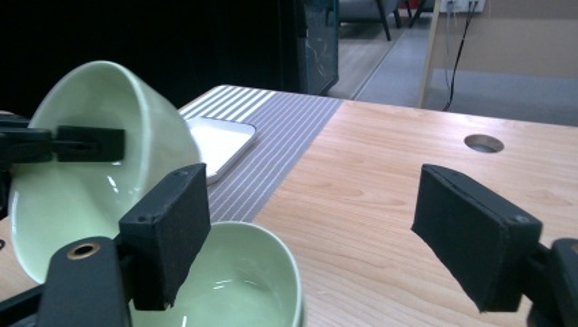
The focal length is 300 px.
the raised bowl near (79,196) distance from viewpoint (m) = 0.213
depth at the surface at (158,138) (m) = 0.145
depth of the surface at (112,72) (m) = 0.190
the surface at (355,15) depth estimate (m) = 2.997
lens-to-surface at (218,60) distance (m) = 1.547
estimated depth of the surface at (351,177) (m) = 0.392
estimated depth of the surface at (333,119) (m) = 0.522
